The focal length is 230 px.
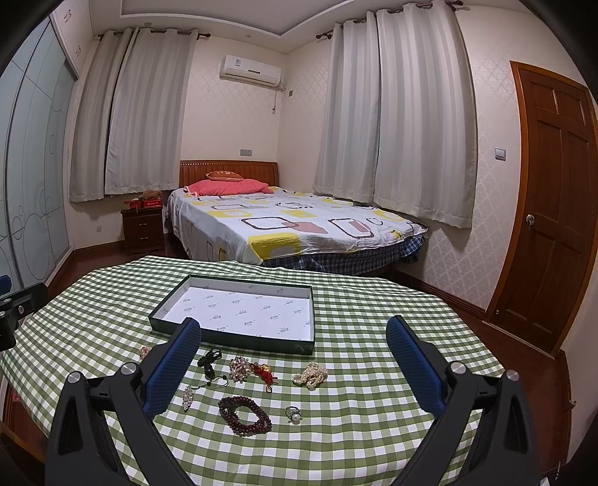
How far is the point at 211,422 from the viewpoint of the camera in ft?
0.779

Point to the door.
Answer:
[553,209]

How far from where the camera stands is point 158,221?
2.078 m

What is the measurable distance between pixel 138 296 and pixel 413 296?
77.6cm

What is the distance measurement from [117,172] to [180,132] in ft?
2.730

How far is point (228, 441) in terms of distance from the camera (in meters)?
0.213

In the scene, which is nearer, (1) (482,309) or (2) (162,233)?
(1) (482,309)

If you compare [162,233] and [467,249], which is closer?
[467,249]

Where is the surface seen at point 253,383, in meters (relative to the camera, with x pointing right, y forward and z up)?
(-0.058, 0.317, -0.199)

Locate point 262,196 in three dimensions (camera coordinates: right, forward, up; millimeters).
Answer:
(-279, 2210, 599)

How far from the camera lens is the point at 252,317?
485mm

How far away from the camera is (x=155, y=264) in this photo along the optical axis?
0.685 m

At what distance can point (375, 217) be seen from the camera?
1538mm

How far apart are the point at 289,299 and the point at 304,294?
0.134 feet

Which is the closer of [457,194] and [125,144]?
[457,194]

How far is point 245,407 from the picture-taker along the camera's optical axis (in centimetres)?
27.1

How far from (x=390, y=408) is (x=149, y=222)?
2.445m

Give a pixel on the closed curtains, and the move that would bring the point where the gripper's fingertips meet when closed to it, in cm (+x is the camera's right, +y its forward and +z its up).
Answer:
[422, 112], offset (100.2, 114.2, 113.5)

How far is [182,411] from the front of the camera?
0.798ft
